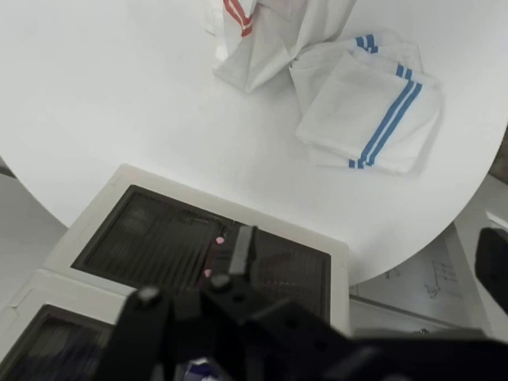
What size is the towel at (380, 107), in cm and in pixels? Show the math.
Actual size ≈ 20.7 cm
Edges: (300, 107), (439, 107)
Size in pixels = 439 - 300 = 139 px
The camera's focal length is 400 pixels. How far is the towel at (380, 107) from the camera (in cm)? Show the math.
Depth = focal length · actual size / size in pixels = 400 · 20.7 / 139 = 59.6 cm
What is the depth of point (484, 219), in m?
1.142
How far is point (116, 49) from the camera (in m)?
0.629
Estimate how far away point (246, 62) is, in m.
0.580
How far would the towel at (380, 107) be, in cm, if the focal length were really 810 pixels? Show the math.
Depth = focal length · actual size / size in pixels = 810 · 20.7 / 139 = 120.6 cm
